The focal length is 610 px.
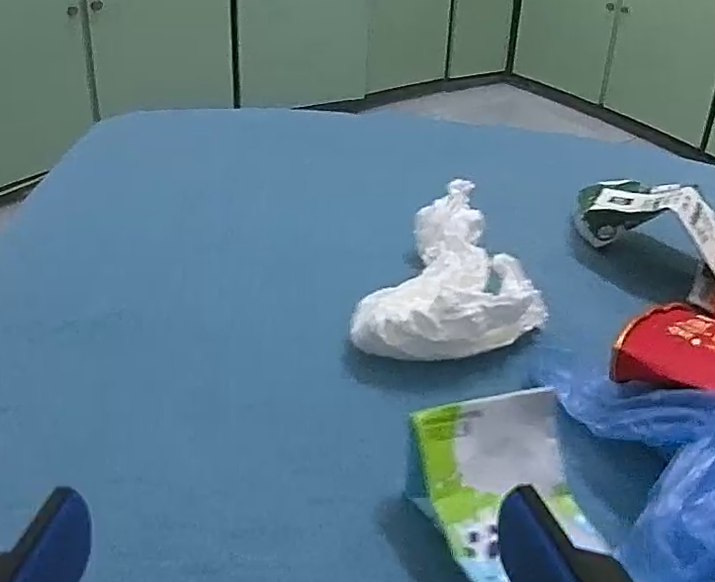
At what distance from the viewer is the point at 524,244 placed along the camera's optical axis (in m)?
0.333

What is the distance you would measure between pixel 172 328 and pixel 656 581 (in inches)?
8.25

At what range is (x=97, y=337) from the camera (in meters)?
0.246

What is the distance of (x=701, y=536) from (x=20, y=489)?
0.681ft

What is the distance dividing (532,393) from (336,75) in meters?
1.920

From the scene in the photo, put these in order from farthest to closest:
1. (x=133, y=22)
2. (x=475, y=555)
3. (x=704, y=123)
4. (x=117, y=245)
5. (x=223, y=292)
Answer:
(x=704, y=123) → (x=133, y=22) → (x=117, y=245) → (x=223, y=292) → (x=475, y=555)

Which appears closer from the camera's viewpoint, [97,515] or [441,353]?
[97,515]

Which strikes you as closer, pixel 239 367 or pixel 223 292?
pixel 239 367

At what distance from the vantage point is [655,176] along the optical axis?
1.451ft

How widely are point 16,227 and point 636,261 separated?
36.6 cm

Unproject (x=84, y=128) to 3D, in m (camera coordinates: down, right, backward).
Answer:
(-0.448, -0.716, -1.472)

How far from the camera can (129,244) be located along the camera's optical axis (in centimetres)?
30.8

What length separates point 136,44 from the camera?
1456mm

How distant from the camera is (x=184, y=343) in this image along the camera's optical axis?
0.807 ft

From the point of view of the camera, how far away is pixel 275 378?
0.767ft

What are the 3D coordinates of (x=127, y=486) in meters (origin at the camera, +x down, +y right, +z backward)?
(0.065, -0.076, -0.185)

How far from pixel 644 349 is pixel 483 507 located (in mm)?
91

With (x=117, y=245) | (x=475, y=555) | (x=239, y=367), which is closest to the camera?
(x=475, y=555)

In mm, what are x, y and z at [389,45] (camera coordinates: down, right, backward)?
(-870, 125, -2033)

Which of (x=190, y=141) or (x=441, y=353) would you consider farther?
(x=190, y=141)

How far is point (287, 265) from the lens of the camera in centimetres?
30.0

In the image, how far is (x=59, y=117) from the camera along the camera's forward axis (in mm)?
1408

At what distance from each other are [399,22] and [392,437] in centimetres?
206.5
